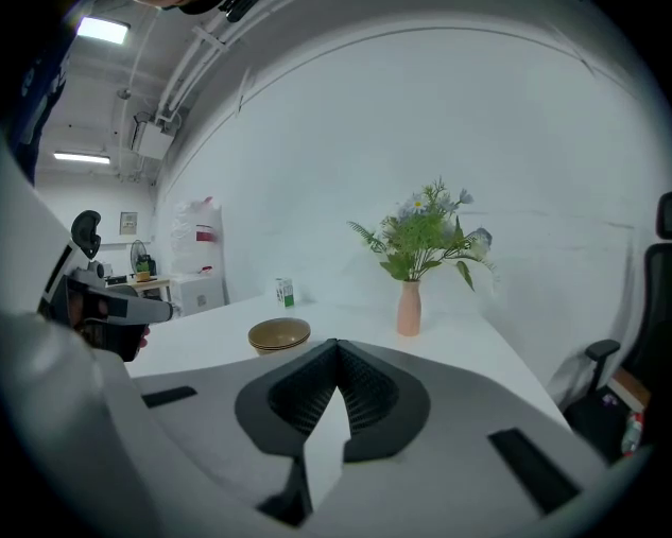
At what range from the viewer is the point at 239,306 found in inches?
23.37

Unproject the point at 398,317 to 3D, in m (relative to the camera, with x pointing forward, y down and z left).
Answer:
(0.372, 0.120, -0.153)

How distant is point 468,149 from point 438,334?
0.567m

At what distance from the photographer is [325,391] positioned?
3.53 inches

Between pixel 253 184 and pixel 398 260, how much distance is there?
2.791 feet

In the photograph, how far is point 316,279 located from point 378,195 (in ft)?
1.251

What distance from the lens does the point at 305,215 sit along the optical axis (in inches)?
24.60

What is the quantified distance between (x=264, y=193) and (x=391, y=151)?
605mm

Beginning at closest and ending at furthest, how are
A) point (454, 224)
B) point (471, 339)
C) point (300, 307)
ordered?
point (454, 224) → point (471, 339) → point (300, 307)

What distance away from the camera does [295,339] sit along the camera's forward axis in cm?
30.9

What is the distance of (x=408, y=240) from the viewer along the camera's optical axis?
28.8 centimetres

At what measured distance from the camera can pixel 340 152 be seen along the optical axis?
20.96 inches

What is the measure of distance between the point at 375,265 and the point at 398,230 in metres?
0.224

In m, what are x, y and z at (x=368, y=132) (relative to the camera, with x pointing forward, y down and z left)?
(0.476, -0.505, -0.121)

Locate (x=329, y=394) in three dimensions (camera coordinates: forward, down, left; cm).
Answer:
(9.3, 8.5, 0.4)

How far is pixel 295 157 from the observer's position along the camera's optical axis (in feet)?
2.044

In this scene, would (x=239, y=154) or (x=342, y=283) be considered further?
(x=239, y=154)

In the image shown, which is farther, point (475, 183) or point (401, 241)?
point (475, 183)

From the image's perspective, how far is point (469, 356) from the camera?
237 millimetres

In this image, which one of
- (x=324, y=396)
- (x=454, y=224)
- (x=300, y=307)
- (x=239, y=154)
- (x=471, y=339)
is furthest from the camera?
(x=239, y=154)

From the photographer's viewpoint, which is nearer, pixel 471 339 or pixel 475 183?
pixel 471 339

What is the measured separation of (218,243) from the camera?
37.21 inches

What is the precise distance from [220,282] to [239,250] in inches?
11.66
